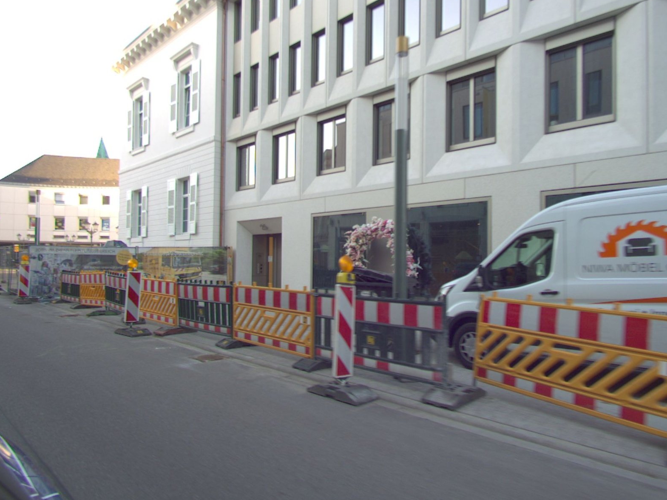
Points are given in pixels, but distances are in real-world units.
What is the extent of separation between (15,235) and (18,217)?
2.61 m

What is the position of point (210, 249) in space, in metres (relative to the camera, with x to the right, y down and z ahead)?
(-5.12, -0.03, 18.02)

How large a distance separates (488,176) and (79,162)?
76.6 meters

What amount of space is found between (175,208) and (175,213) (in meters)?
0.26

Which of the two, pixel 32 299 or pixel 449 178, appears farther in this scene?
pixel 32 299

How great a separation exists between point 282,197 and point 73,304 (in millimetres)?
7978

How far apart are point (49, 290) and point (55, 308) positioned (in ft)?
6.91

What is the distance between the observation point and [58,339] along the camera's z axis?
27.3ft

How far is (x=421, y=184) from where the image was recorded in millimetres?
11644

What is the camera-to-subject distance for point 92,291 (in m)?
12.9

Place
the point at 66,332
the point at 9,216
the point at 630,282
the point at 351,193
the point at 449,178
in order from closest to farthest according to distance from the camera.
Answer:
the point at 630,282, the point at 66,332, the point at 449,178, the point at 351,193, the point at 9,216

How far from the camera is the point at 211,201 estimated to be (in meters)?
18.8

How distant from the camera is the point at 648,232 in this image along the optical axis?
461 centimetres

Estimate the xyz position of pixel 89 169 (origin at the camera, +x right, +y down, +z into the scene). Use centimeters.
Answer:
(-3889, -1249, 6960)

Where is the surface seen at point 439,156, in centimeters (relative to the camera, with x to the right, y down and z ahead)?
(290, -250, 1147)

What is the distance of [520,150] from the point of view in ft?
31.9

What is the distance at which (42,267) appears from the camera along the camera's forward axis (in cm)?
1569

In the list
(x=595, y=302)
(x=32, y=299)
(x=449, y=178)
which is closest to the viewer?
(x=595, y=302)

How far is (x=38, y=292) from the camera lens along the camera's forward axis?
1565cm

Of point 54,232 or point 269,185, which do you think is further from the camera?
point 54,232

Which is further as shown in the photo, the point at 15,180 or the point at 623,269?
the point at 15,180

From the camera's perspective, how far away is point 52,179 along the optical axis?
6650 cm

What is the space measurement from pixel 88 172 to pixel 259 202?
6404cm
